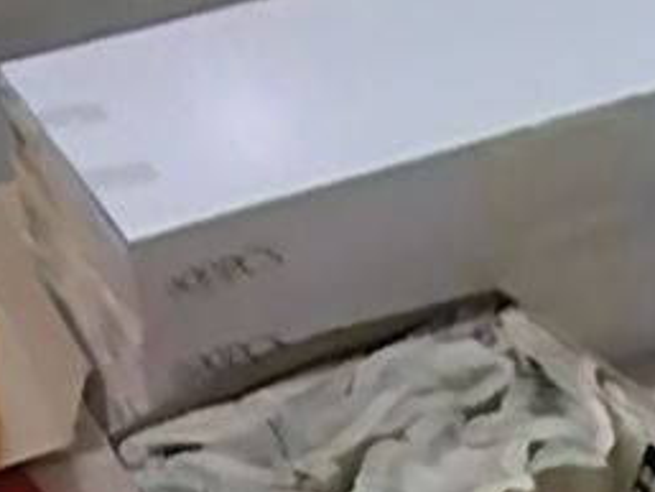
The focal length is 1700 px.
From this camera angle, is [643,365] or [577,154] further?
[643,365]

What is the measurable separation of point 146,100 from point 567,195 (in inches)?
6.67

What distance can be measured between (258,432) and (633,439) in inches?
4.89

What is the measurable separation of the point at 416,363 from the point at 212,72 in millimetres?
151

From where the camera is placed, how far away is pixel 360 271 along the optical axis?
1.968 feet

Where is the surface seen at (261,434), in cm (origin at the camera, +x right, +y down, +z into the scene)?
(-2.2, 6.4, 57.4)

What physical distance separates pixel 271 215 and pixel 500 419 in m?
0.10

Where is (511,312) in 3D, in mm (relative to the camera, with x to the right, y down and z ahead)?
(67, 24, 626)

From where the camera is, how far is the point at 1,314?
0.74m

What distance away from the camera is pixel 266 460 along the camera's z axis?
56.4cm

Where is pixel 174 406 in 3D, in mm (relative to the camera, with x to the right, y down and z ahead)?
(-53, 56, 591)

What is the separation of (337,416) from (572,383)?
81 millimetres

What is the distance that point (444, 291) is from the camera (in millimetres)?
614

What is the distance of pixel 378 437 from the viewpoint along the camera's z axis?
568mm

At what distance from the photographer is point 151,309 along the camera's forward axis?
0.57 m

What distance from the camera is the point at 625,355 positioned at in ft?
2.23

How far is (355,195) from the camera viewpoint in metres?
0.58

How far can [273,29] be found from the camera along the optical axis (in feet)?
2.26

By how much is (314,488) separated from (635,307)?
0.587ft
